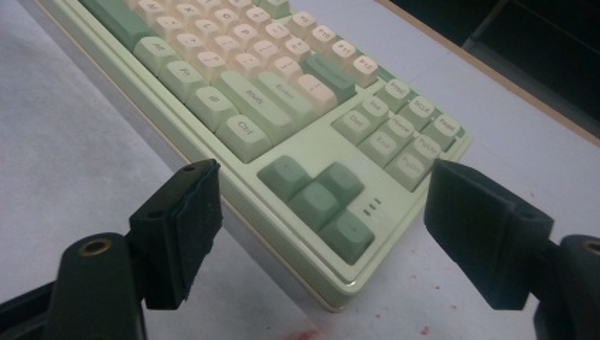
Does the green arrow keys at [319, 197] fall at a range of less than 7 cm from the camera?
No
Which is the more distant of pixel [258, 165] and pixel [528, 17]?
pixel [528, 17]
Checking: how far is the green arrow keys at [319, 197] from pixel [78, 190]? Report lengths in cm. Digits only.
10.5
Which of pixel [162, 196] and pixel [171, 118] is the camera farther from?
pixel [171, 118]
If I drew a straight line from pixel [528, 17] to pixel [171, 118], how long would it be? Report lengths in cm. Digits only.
158.1
